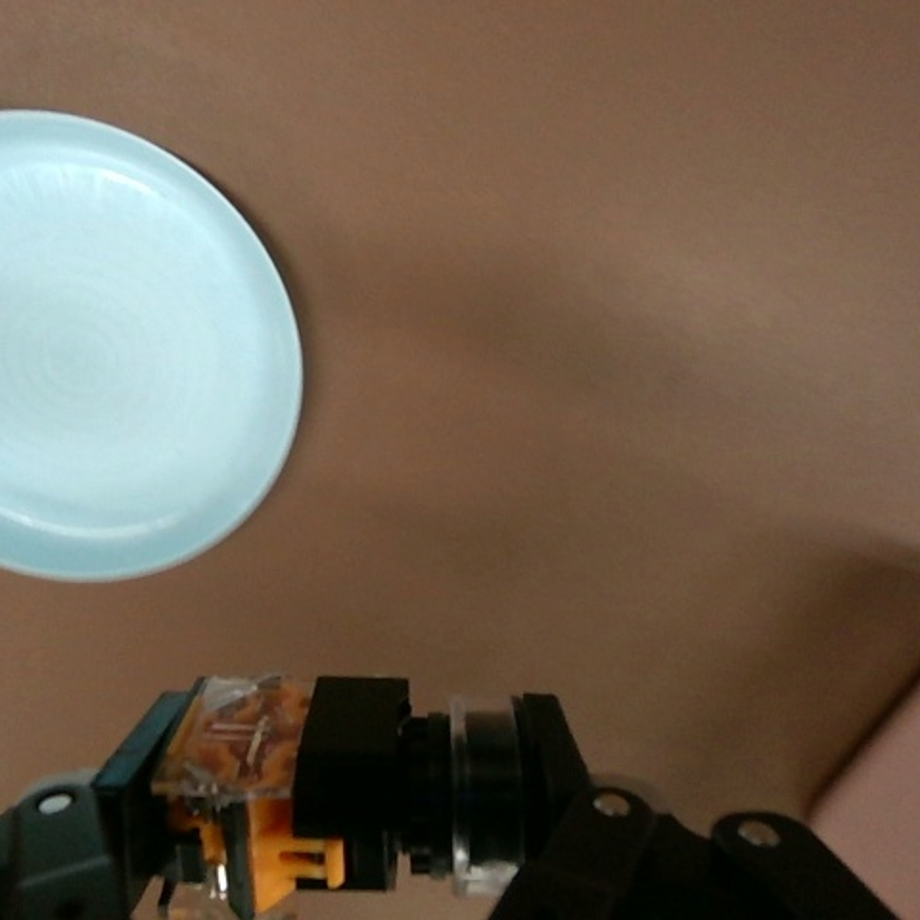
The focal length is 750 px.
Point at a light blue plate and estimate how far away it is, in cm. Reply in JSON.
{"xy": [54, 336], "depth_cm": 29.9}
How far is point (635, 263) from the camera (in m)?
0.316
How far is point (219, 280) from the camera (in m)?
0.296
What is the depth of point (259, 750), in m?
0.129
